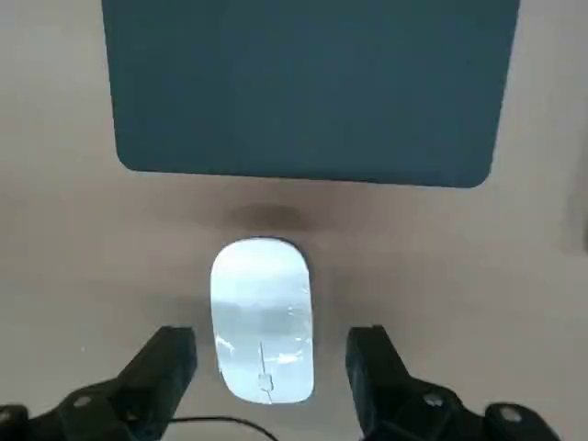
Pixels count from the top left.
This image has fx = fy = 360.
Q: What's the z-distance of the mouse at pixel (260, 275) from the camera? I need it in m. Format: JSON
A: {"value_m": 0.196}
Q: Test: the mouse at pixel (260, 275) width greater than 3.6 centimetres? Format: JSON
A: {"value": true}
